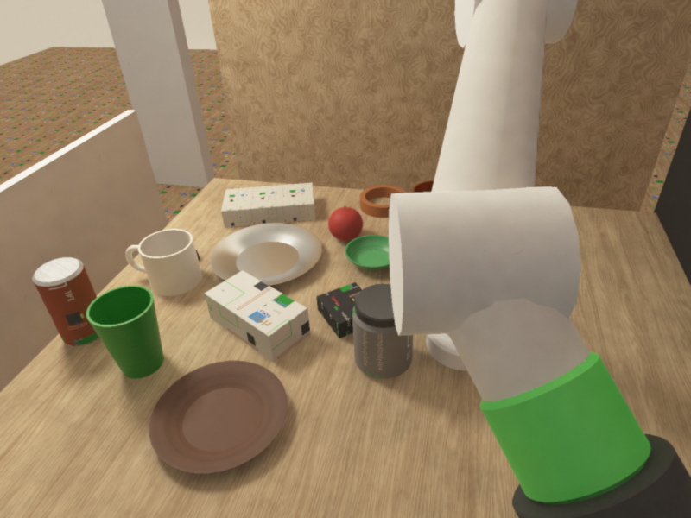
From the camera's viewpoint, the closer of the surface at (333, 251) and the plate located at (218, 416) is the plate located at (218, 416).
From the camera's viewpoint, the closer of the cup located at (131, 336) and the mug located at (167, 268) is the cup.
From the camera's viewpoint, the closer of the surface at (173, 374) and the surface at (211, 255) is the surface at (173, 374).
From the camera's viewpoint, the closer of the surface at (522, 227) and the surface at (247, 317) is the surface at (522, 227).
From the camera's viewpoint, the closer of the box located at (339, 308) and the surface at (377, 362) is the surface at (377, 362).
The straight-line distance between the mug located at (167, 268) and the box located at (339, 308) is 28.9 cm.
Looking through the camera, the surface at (408, 3) is about 103.3 cm away.
As the crow flies, the plate located at (218, 416) to the cup located at (131, 336) is 15.1 cm.
